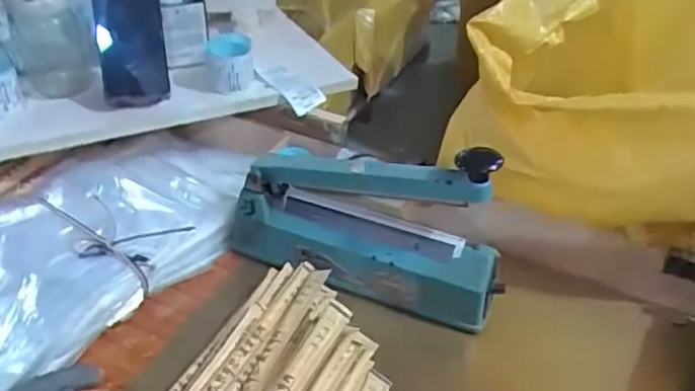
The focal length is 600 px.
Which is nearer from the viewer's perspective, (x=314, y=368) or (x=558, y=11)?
(x=314, y=368)

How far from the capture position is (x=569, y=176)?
63.0 centimetres

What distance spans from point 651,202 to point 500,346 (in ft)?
0.71

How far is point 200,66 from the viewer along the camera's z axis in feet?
2.65

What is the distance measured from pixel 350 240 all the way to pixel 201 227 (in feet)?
0.59

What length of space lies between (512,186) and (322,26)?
863 mm

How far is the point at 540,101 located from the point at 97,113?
52.1cm

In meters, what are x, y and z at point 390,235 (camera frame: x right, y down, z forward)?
(0.046, 0.043, 0.639)

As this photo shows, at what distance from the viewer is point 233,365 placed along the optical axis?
21.63 inches

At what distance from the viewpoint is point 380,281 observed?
0.65 m

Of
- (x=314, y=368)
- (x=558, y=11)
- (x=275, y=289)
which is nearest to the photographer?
(x=314, y=368)

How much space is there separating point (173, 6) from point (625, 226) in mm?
622

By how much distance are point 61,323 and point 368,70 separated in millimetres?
1303

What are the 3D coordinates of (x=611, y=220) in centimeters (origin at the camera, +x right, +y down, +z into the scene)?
(29.3, 2.8, 66.2)

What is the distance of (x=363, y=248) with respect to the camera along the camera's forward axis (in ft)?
2.11

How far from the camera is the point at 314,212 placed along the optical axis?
0.67m

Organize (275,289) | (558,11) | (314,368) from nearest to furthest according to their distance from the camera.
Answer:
(314,368) < (275,289) < (558,11)

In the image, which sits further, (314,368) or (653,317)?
(653,317)

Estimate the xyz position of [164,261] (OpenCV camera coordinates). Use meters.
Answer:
(-0.202, 0.073, 0.659)

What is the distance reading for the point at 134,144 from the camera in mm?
814

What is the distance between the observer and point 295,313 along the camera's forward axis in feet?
1.90

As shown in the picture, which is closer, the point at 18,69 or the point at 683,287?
the point at 683,287

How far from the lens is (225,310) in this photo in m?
0.66
